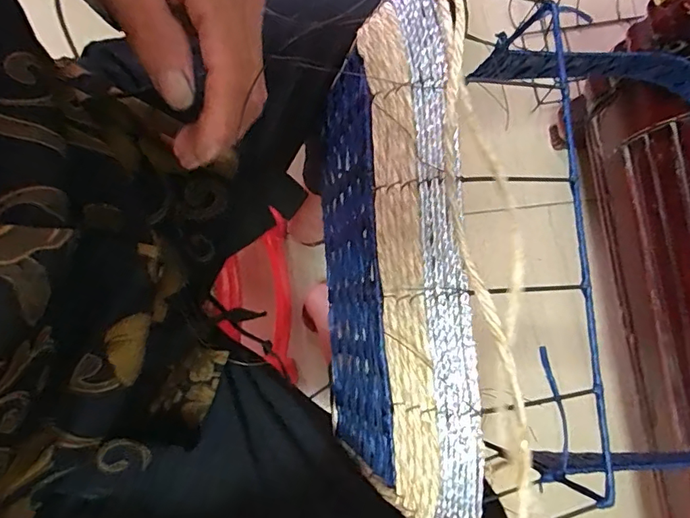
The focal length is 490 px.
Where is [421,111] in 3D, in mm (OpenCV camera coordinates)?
(48, -92, 302)

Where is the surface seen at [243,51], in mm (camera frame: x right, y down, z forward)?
(-46, -95, 228)

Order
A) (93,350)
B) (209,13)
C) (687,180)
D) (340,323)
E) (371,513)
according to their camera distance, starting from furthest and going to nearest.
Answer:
(687,180)
(340,323)
(371,513)
(93,350)
(209,13)

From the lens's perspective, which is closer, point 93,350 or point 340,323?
point 93,350

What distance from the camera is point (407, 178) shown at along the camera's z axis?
0.301m

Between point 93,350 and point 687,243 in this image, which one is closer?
point 93,350

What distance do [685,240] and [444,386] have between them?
0.461m

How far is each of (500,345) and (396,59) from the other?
18.8 centimetres

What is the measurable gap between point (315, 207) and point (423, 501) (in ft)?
1.635

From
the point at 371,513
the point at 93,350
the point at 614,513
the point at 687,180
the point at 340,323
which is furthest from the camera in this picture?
the point at 614,513

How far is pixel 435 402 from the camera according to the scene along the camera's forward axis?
29.0 centimetres

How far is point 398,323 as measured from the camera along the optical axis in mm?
301

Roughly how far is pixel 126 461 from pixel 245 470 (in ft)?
0.313

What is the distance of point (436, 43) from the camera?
11.83 inches

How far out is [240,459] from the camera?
0.403 m

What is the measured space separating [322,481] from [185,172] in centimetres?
26.4

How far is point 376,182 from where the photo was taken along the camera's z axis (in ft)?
1.028

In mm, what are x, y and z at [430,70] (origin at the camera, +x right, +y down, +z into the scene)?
(53, -117, 300)

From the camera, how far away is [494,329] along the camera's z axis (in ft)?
0.796

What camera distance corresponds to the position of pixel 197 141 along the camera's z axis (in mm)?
240

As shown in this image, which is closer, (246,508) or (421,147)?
(421,147)

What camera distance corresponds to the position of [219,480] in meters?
0.400

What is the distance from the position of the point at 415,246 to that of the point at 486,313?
0.068 m
